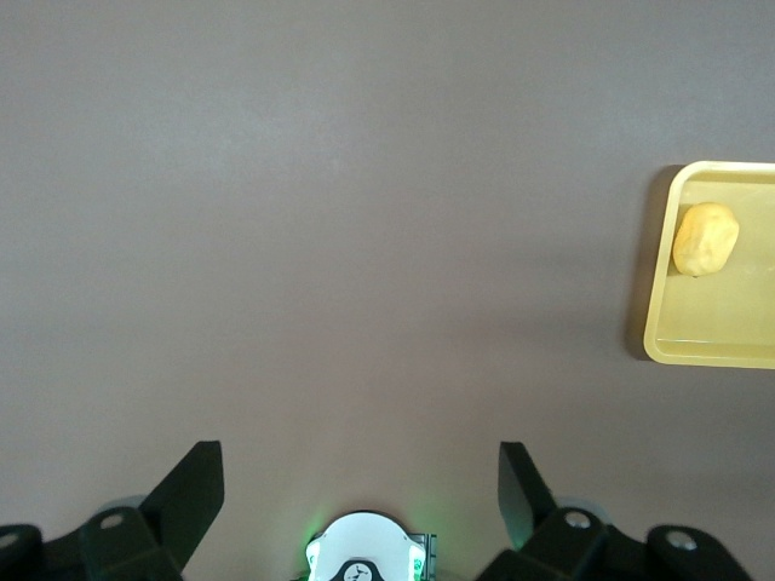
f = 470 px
wondering how long the potato is
I need it in centimetres. Leave out the unit.
9.2
From where this photo was taken, how far away is the potato, in centimetres? Leave out the unit.
57.1
